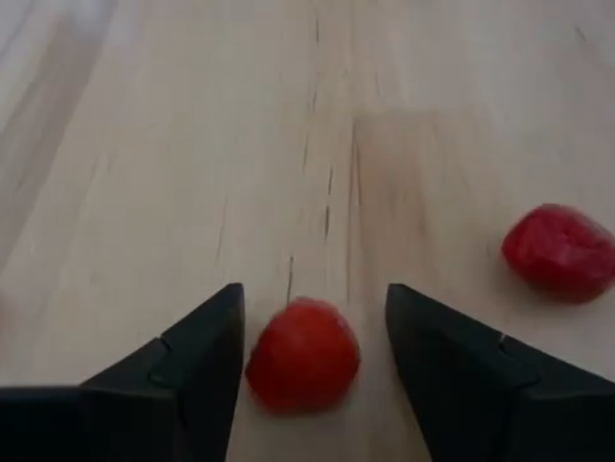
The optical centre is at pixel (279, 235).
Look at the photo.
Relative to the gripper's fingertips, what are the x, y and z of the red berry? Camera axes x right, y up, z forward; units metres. (-0.004, -0.009, -0.015)
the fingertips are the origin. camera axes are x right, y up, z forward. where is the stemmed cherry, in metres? (0.058, 0.015, -0.012)
